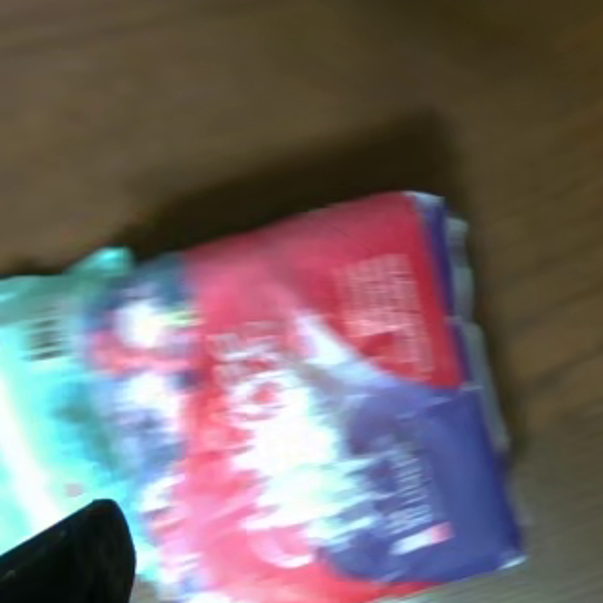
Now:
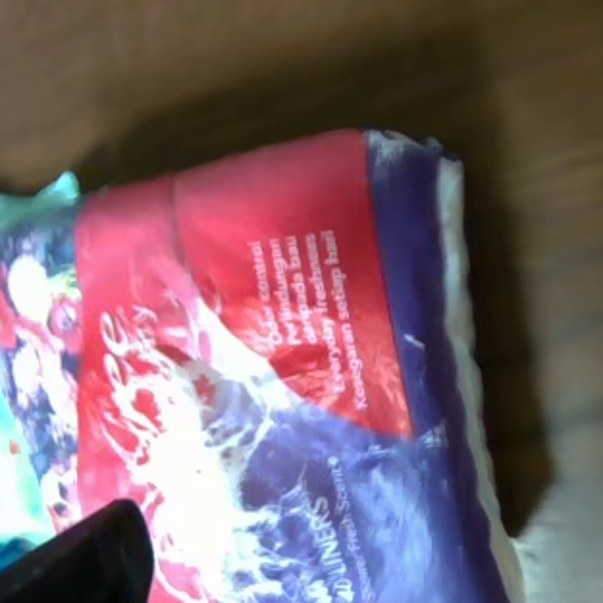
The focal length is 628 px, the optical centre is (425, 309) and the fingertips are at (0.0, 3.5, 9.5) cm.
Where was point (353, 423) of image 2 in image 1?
[420, 383]
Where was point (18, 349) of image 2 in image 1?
[127, 377]
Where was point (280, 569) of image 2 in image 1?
[376, 503]
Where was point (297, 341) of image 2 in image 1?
[379, 331]
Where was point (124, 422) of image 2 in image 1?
[230, 418]
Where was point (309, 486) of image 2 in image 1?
[391, 439]
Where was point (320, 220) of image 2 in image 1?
[385, 247]
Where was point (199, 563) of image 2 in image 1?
[303, 518]
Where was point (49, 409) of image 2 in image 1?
[154, 427]
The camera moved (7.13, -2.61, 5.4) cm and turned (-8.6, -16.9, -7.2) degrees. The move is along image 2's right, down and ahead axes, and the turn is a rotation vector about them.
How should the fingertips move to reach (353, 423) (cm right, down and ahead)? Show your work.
Same point in image 1: (420, 383)
Lens distortion: small
Corrected for the turn = (420, 383) rotated by (8.6, 16.9, 7.2) degrees = (606, 300)
Disparity in x = 606 - 353 = 253 px
Pixels from centre = 606 - 425 = 181 px
Depth = (focal length * move right - pixels from centre * move ahead) / disparity = (628 * 7.13 - 181 * 5.4) / 253 = (4477.64 - 977.4) / 253 = 3500.24 / 253 = 13.8 cm
Right of the camera = (x - centre x) * depth / focal length = (353 - 425) * 13.8 / 628 = -1.6 cm
Down from the camera = (y - centre y) * depth / focal length = (423 - 309) * 13.8 / 628 = 2.5 cm
Offset = (right, down, depth) - fingertips = (-1.6, 2.5, 13.8) - (0.0, 3.5, 9.5) = (-1.6, -1.0, 4.3) cm
Between the fingers? no
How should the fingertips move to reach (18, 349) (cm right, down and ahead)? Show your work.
Same point in image 1: (127, 377)
Lens distortion: small
Corrected for the turn = (127, 377) rotated by (8.6, 16.9, 7.2) degrees = (332, 257)
Disparity in x = 332 - 18 = 314 px
Pixels from centre = 332 - 425 = -93 px
Depth = (focal length * move right - pixels from centre * move ahead) / disparity = (628 * 7.13 - (-93) * 5.4) / 314 = (4477.64 - (-502.2)) / 314 = 4979.84 / 314 = 15.9 cm
Right of the camera = (x - centre x) * depth / focal length = (18 - 425) * 15.9 / 628 = -10.3 cm
Down from the camera = (y - centre y) * depth / focal length = (349 - 309) * 15.9 / 628 = 1.0 cm
Offset = (right, down, depth) - fingertips = (-10.3, 1.0, 15.9) - (0.0, 3.5, 9.5) = (-10.3, -2.5, 6.4) cm
Between the fingers? no
